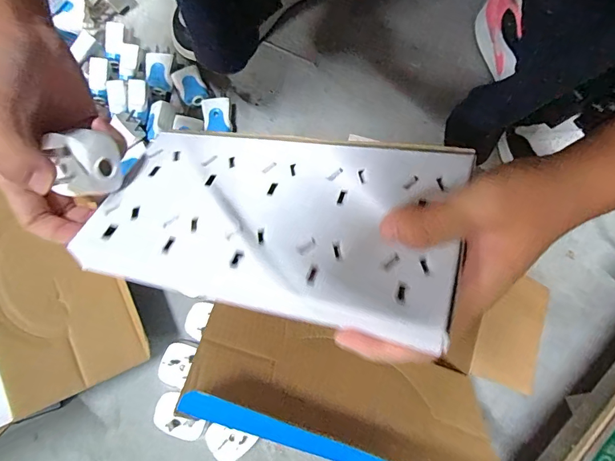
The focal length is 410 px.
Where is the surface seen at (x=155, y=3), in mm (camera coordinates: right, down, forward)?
(-189, -282, 504)

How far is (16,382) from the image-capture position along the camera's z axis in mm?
333

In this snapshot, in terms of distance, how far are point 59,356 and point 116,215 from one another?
186 millimetres

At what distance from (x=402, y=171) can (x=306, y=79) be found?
0.303 m

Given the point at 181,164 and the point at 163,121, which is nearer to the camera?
the point at 181,164

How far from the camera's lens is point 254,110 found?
469 mm

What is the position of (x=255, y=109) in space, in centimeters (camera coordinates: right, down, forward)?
(-6.1, -14.0, 47.0)

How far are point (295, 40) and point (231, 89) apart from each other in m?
0.102

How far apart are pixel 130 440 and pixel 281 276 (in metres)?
0.301

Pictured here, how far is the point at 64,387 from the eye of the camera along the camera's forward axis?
0.343 metres

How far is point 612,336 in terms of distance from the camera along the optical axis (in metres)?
0.418

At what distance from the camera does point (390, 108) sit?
474 mm

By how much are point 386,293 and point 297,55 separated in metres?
0.390

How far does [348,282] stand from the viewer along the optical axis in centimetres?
19.2

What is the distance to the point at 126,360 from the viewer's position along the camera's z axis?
0.367 m

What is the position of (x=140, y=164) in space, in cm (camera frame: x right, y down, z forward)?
(-11.2, -4.5, 27.1)

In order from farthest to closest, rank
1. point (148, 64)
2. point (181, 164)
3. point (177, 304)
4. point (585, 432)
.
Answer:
point (148, 64)
point (177, 304)
point (585, 432)
point (181, 164)

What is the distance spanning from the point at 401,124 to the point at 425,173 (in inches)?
10.43

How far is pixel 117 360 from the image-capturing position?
0.364m

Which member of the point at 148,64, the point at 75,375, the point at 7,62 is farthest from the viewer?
the point at 148,64

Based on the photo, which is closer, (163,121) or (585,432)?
(585,432)

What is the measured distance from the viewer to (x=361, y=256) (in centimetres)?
20.0

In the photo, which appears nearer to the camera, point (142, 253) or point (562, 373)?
point (142, 253)
